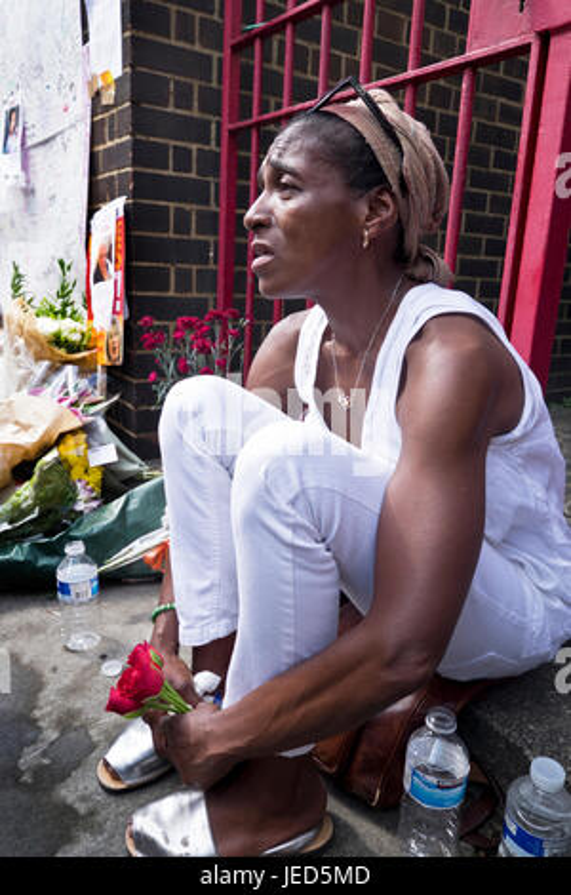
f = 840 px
Quick check: width of the plastic water bottle located at (433,787)? Give it in mm. A rough figure will do. Leave out the unit. Answer: 76
Quick check: width of the white trousers located at (301,541)? Give it in mm. A rough figure will do. Leave out the unit. Answer: 328
Which lies at a shorter distance from the camera: the sunglasses on head located at (368,103) or the white trousers located at (301,541)? Answer: white trousers
Let me check the distance from the sunglasses on head located at (368,103) to the gold necklace located at (362,366). Give it in mm. A rough figure will do. Leave out the unit. Answer: 348
wondering how long the plastic water bottle located at (433,787) is
Give it in mm. A rough figure will do. Leave out the unit. Answer: 184
Compare the brown headband located at (413,174) with the flower bouquet located at (193,347): which one is closer to the camera? Answer: brown headband
